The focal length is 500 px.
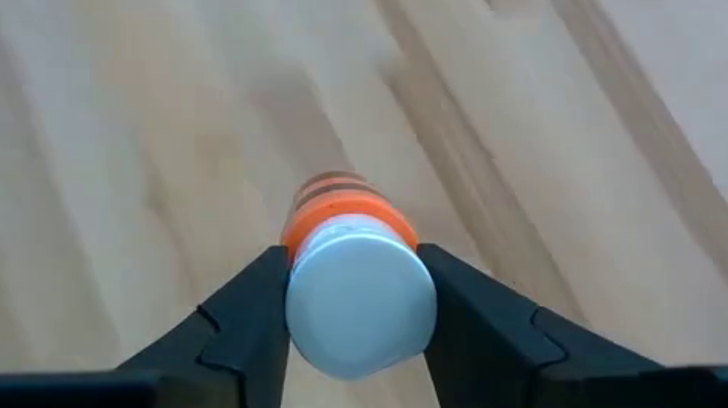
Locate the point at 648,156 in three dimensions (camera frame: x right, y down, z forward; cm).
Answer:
(11.9, -2.0, 22.2)

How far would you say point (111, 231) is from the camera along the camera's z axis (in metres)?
0.231

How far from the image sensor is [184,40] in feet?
0.777

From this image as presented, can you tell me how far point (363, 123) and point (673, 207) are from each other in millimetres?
134

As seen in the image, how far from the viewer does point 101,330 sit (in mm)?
228

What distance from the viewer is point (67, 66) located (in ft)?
0.784

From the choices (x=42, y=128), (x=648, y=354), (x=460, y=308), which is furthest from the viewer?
(x=42, y=128)

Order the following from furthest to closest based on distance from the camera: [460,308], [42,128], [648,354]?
[42,128] → [648,354] → [460,308]

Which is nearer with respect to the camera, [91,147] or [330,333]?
[330,333]

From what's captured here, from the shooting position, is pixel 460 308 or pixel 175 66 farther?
pixel 175 66

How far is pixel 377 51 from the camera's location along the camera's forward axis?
0.232 meters

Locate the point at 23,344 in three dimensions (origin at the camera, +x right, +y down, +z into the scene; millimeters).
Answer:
(-165, 68, 229)

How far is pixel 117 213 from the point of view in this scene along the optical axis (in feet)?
0.760

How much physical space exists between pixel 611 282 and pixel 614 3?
12.1 centimetres

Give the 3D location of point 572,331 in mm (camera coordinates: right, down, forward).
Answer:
(28, 17, 71)

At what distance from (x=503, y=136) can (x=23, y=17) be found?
248mm

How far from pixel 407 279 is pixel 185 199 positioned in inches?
6.65

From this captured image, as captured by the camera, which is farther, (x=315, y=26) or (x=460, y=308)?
(x=315, y=26)

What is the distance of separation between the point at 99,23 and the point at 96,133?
0.187 feet

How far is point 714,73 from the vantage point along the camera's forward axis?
0.224 meters

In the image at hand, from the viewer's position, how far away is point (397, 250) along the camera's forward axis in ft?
0.292

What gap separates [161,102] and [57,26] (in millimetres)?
73

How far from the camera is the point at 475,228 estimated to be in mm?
223
